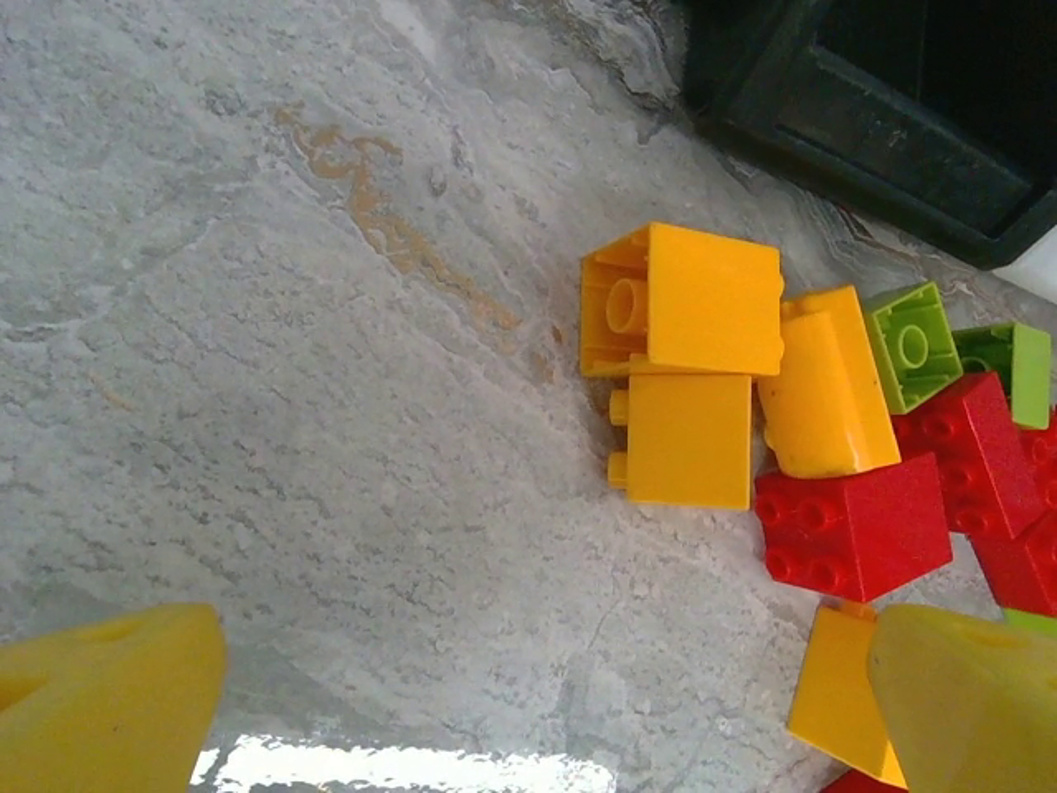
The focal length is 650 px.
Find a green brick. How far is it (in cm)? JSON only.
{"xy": [915, 356], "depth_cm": 19.6}
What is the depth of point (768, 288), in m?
0.15
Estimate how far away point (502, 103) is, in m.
0.16
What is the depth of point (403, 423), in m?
0.15
